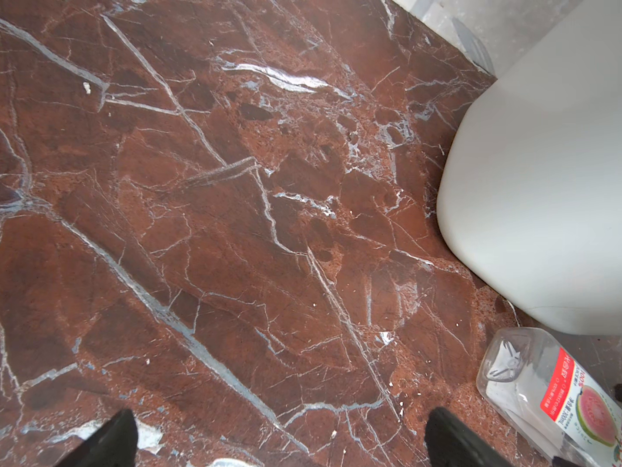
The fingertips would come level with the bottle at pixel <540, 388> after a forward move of 92 millimetres.
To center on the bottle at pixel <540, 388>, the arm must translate right.
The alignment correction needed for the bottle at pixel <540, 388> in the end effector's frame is 196 millimetres right and 92 millimetres down.
